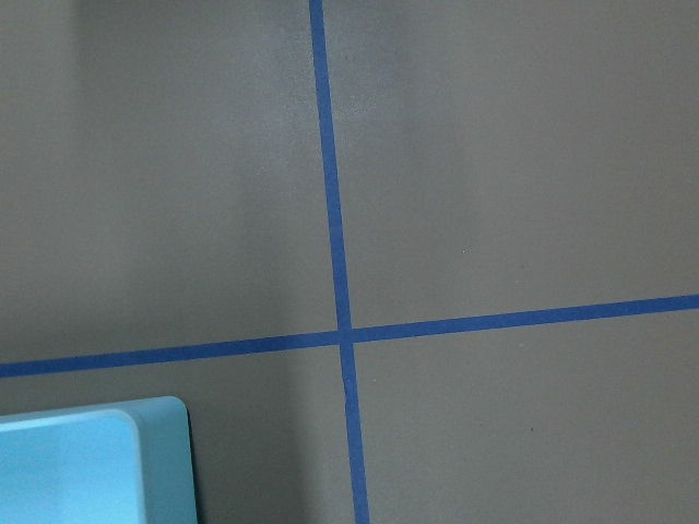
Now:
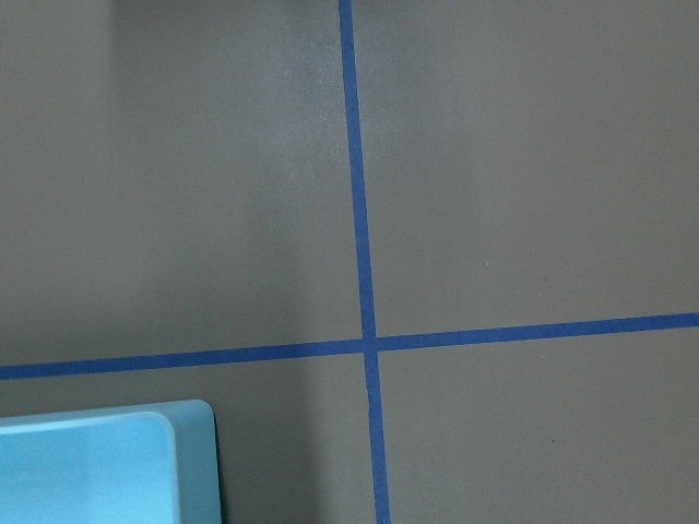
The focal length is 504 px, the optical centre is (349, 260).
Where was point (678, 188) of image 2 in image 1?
[656, 171]
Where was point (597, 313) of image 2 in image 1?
[575, 300]
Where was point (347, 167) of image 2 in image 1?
[320, 156]
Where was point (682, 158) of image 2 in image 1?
[659, 141]
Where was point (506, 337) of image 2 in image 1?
[483, 326]
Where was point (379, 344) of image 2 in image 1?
[354, 335]
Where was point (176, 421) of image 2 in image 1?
[142, 419]
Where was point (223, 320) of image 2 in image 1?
[195, 314]
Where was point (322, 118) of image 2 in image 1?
[293, 106]
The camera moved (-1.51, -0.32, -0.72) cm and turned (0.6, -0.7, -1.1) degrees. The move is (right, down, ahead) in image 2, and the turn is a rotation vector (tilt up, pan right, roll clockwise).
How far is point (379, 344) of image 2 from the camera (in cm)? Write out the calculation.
Same point in image 1: (354, 335)
Lens distortion: small
Without the rotation = (354, 335) rotated by (-0.6, 0.7, 1.1) degrees = (359, 341)
Shift in x = 359 - 379 = -20 px
Pixels from centre = 359 - 349 = 10 px
Depth = (focal length * move right - pixels from centre * move ahead) / shift = (504 * (-1.51) - 10 * (-0.72)) / (-20) = (-761.04 - (-7.2)) / (-20) = -753.84 / (-20) = 37.7 cm
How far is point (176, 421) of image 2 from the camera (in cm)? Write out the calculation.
Same point in image 1: (142, 419)
Lens distortion: small
Without the rotation = (142, 419) rotated by (-0.6, 0.7, 1.1) degrees = (145, 420)
Shift in x = 145 - 176 = -31 px
Pixels from centre = 145 - 349 = -204 px
Depth = (focal length * move right - pixels from centre * move ahead) / shift = (504 * (-1.51) - (-204) * (-0.72)) / (-31) = (-761.04 - 146.88) / (-31) = -907.92 / (-31) = 29.3 cm
